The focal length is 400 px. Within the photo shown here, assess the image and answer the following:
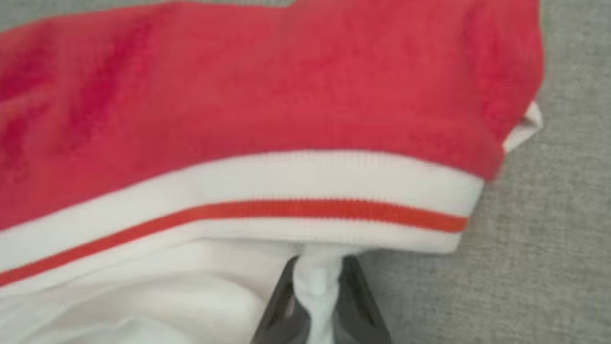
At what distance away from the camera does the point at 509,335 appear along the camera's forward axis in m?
0.084

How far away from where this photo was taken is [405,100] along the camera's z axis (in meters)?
0.080

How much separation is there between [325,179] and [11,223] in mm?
80

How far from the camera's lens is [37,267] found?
3.77 inches

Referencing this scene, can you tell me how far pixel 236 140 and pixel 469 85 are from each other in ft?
0.167

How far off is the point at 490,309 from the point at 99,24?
0.392 feet

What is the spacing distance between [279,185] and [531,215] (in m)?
0.060

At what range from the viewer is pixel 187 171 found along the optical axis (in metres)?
0.091

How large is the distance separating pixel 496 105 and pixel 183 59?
0.075 metres

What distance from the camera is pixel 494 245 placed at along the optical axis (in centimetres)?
9.1

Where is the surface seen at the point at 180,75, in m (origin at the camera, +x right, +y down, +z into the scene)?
(-0.030, -0.023, 0.101)

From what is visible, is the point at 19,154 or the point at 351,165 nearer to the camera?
the point at 351,165

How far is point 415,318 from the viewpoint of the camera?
9.0cm

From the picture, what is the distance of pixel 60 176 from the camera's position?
10.2cm

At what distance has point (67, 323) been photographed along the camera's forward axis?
0.288 ft

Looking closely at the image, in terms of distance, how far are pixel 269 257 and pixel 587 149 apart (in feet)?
0.265

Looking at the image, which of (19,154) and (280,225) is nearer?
(280,225)

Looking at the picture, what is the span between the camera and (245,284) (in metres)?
0.092

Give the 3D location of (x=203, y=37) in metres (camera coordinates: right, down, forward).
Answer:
(-0.025, -0.033, 0.105)

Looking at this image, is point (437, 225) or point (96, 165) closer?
point (437, 225)

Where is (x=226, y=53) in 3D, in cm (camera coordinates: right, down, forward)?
(-1.9, -2.9, 10.2)
